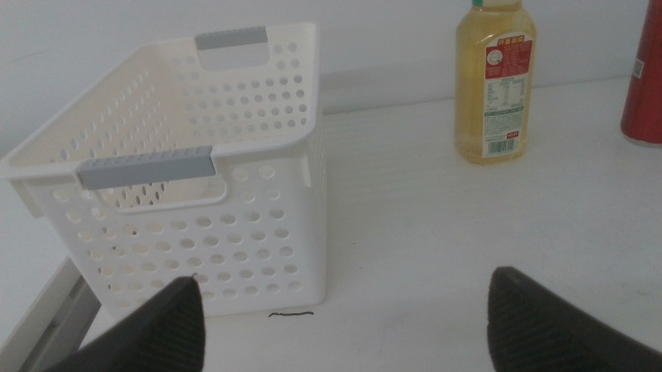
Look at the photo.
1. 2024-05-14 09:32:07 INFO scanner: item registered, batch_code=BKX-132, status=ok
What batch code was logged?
The logged batch code is BKX-132.
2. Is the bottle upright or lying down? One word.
Upright
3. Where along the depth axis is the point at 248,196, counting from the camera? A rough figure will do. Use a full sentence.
From where the picture was taken, the point at 248,196 is about 26 cm away.
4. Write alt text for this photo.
A white perforated basket with grey handles sits on a white table near a bottle of yellow liquid and a red can-like object.
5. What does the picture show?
It shows a white plastic basket, a bottle of yellowish liquid and part of a red cylindrical object on a white surface, with dark gripper fingers at the bottom edge.
